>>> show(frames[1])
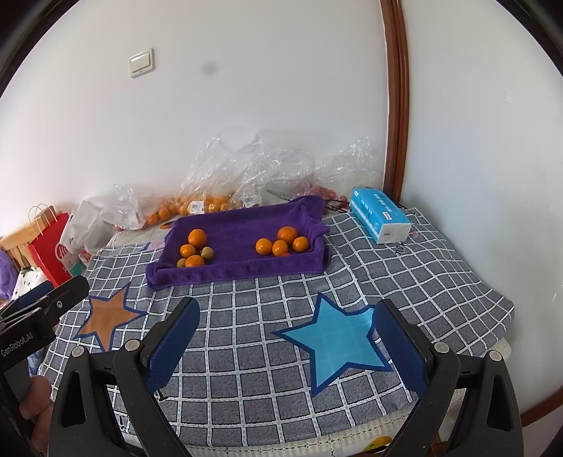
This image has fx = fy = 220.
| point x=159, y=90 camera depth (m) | 0.498 |
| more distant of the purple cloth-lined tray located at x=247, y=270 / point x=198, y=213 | point x=198, y=213 |
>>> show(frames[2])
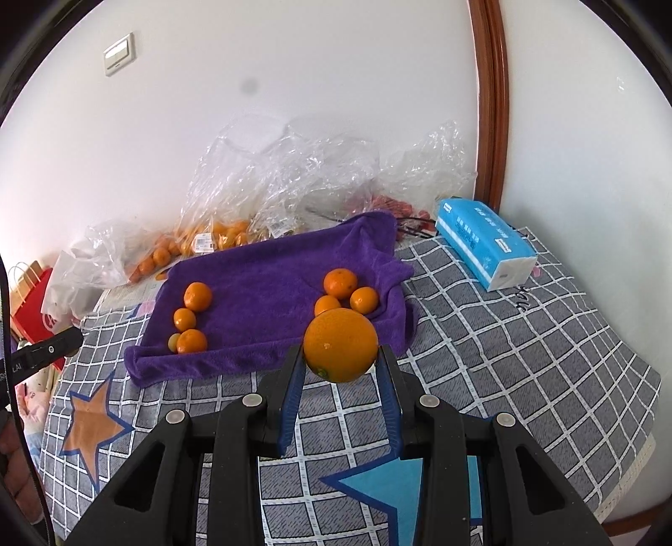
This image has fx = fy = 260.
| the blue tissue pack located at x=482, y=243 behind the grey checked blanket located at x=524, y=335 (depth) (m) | 0.049 |
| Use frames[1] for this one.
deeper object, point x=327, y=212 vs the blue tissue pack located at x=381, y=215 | point x=327, y=212 |
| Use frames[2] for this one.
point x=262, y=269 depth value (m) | 0.390 |
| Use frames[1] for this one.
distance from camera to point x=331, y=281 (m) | 0.367 |
